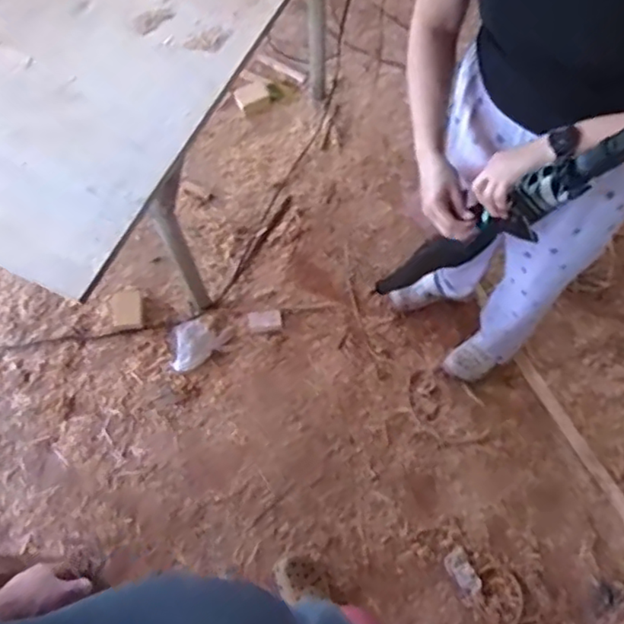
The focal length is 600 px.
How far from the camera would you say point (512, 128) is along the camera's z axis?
902 millimetres

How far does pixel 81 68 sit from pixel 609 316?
4.873ft

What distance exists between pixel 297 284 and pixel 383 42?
101.7 cm

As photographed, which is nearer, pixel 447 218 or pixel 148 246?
pixel 447 218

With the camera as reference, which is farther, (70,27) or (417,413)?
(417,413)

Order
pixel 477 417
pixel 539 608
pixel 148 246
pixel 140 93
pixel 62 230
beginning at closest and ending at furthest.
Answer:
pixel 62 230 < pixel 140 93 < pixel 539 608 < pixel 477 417 < pixel 148 246

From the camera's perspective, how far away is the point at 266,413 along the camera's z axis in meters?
1.600

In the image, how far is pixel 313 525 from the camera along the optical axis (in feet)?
4.902

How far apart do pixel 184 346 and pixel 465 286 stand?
30.09 inches

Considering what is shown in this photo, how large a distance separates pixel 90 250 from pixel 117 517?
90.8cm

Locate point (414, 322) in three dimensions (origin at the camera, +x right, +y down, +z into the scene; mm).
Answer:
(289, 29, 1689)

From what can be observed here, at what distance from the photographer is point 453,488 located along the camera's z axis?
152.8 centimetres

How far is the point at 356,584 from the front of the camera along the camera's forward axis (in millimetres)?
1453

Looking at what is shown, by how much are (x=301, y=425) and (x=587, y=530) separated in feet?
2.478

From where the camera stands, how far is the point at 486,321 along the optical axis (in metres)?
1.626

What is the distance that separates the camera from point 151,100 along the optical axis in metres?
0.937

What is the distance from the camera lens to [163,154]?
890 mm

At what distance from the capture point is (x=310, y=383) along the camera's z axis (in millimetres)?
1636

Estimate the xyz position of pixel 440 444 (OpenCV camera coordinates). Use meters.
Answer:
(0.339, 0.349, 1.574)

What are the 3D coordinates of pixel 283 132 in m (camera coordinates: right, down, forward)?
(-0.093, -0.586, 1.952)

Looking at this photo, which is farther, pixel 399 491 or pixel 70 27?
pixel 399 491

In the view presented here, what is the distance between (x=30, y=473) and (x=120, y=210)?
3.240 feet

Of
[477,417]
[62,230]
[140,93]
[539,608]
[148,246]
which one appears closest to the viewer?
[62,230]
